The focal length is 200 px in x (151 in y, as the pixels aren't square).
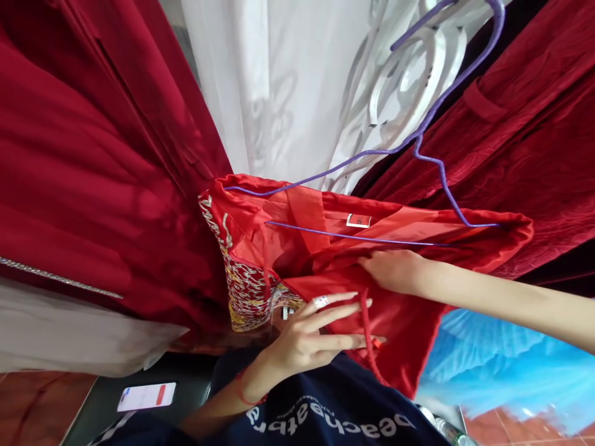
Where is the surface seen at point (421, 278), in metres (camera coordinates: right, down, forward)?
(0.126, 0.074, 0.196)

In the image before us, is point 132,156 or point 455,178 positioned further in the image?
point 455,178

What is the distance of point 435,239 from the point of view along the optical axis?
11.51 inches

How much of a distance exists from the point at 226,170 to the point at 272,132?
0.192 meters

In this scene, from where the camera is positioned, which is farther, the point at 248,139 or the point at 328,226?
the point at 248,139

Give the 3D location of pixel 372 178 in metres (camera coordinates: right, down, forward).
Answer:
(0.197, -0.155, 0.508)

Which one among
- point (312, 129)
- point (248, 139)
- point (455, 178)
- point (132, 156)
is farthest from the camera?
point (312, 129)

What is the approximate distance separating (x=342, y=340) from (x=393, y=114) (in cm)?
36.1

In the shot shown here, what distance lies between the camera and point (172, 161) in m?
0.292

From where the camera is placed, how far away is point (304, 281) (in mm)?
317

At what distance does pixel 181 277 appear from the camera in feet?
1.741

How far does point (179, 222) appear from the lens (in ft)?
1.190

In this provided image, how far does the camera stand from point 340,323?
0.740ft

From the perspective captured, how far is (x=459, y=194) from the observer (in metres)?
0.311

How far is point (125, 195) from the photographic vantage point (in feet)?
0.841

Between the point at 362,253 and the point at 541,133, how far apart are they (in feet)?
0.987

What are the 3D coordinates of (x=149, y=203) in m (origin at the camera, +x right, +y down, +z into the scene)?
(-0.219, -0.037, 0.291)

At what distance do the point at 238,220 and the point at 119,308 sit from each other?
54.0cm

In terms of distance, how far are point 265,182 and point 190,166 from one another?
7.47 inches

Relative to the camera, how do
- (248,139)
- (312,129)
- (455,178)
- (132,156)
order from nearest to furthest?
(132,156) → (455,178) → (248,139) → (312,129)

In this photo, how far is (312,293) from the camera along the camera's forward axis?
0.274 metres

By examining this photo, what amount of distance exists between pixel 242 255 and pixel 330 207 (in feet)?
0.460

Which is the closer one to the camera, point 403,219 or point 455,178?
point 403,219
